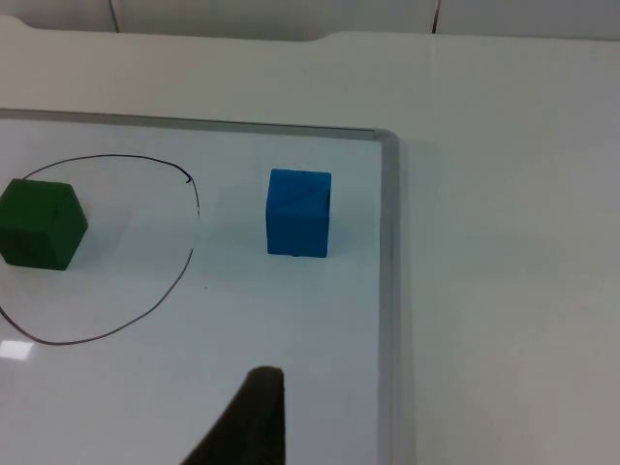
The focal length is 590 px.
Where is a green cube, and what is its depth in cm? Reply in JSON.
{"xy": [44, 225], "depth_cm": 43.4}
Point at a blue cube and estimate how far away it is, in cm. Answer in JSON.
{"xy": [300, 194], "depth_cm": 45.5}
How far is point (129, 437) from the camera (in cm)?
37.8
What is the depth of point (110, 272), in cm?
46.6
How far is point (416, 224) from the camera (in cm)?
50.6
